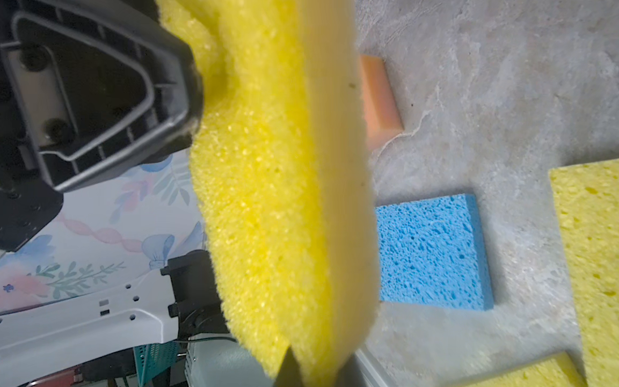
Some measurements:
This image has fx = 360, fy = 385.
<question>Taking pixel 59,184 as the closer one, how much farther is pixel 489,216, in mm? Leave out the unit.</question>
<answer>137</answer>
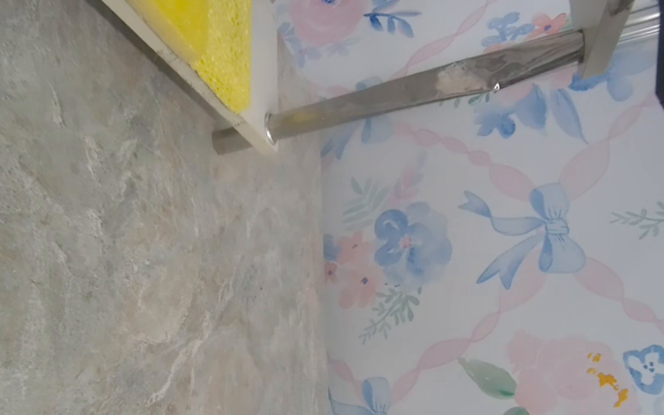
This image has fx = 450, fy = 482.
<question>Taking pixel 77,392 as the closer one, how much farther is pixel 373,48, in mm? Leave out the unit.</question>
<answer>612</answer>
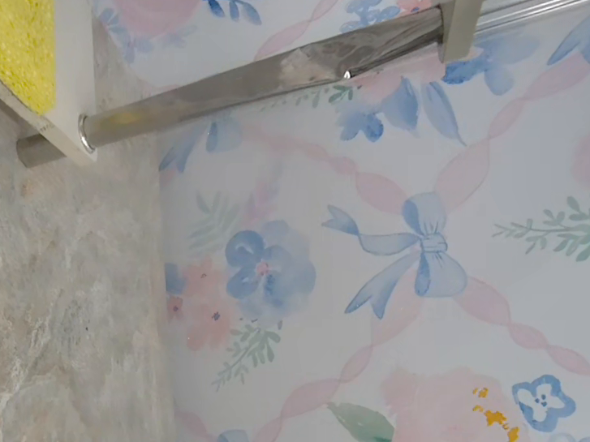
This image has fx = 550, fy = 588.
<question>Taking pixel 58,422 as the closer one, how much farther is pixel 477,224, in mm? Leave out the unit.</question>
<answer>431</answer>
